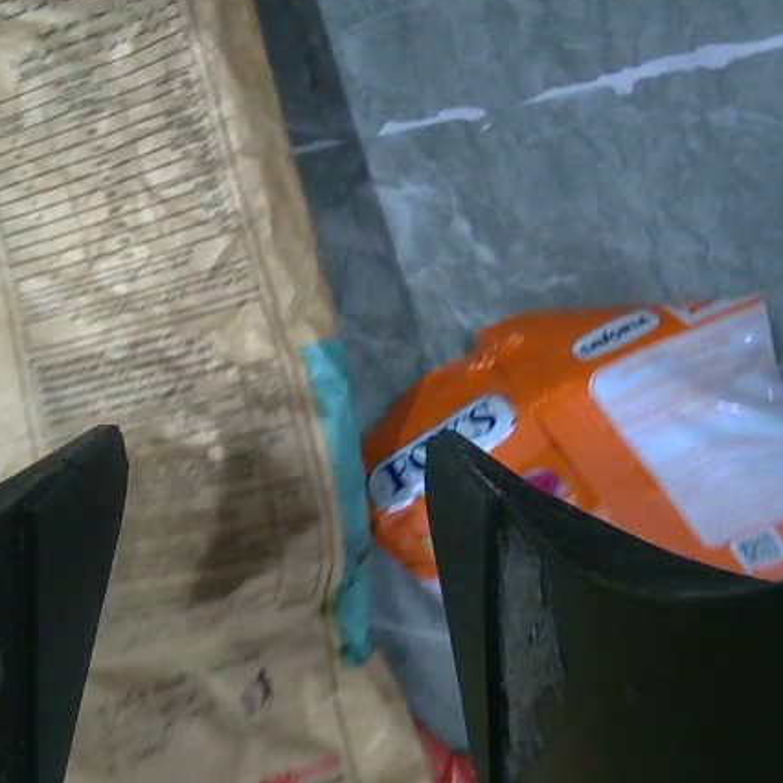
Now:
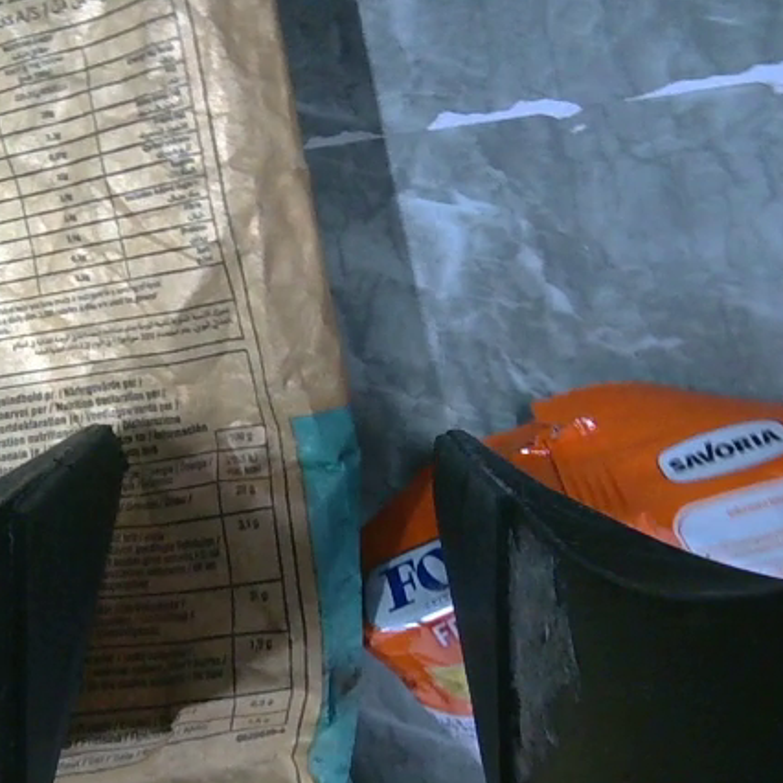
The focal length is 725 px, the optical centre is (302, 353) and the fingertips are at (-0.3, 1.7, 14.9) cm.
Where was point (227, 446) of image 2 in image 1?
[252, 378]
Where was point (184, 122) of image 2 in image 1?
[202, 125]
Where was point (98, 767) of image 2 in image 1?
[175, 633]
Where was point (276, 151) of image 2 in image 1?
[274, 140]
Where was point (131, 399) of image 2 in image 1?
[171, 349]
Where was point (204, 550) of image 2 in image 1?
[242, 462]
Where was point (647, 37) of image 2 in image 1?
[526, 60]
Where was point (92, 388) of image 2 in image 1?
[139, 343]
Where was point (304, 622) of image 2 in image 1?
[326, 509]
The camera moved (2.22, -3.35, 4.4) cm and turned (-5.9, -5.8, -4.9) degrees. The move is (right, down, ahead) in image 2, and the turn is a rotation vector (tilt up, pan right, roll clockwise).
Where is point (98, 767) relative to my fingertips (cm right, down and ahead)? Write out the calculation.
Same point in image 1: (175, 633)
Lens distortion: small
Corrected for the turn = (175, 633) rotated by (5.9, 5.8, 4.9) degrees = (233, 539)
Parallax in y = 539 - 767 = -228 px
Pixels from centre = 539 - 353 = 186 px
Depth = (focal length · move down - pixels from centre · move ahead) / parallax = (725 · (-3.35) - 186 · 4.4) / (-228) = (-2428.75 - 818.4) / (-228) = -3247.15 / (-228) = 14.2 cm
Right of the camera ≈ -4.1 cm
Down from the camera ≈ 8.2 cm
From the fingertips = (right, down, depth) - fingertips = (-4.1, 8.2, 14.2) - (-0.3, 1.7, 14.9) = (-3.8, 6.5, -0.7) cm
Between the fingers? no
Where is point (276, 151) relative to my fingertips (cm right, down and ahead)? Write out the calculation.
Same point in image 1: (274, 140)
Lens distortion: small
Corrected for the turn = (274, 140) rotated by (5.9, 5.8, 4.9) degrees = (370, 57)
Parallax in x = 370 - 276 = 94 px
Pixels from centre = 370 - 302 = 68 px
Depth = (focal length · move right - pixels from centre · move ahead) / parallax = (725 · 2.22 - 68 · 4.4) / 94 = (1609.5 - 299.2) / 94 = 1310.3 / 94 = 13.9 cm
Right of the camera = (x - centre x) · depth / focal length = (276 - 302) · 13.9 / 725 = -0.5 cm
Down from the camera = (y - centre y) · depth / focal length = (151 - 353) · 13.9 / 725 = -3.9 cm
From the fingertips = (right, down, depth) - fingertips = (-0.5, -3.9, 13.9) - (-0.3, 1.7, 14.9) = (-0.2, -5.6, -1.0) cm
Between the fingers? no
